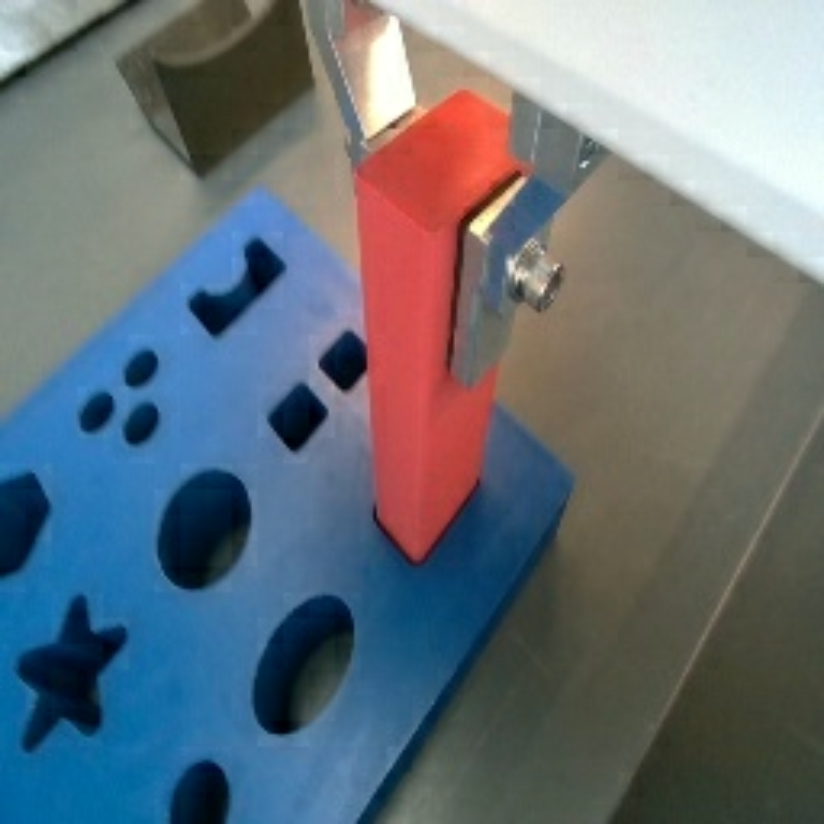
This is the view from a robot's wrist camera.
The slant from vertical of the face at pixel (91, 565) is 89°.
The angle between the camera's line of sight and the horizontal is 58°.
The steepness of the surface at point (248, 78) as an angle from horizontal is 89°.
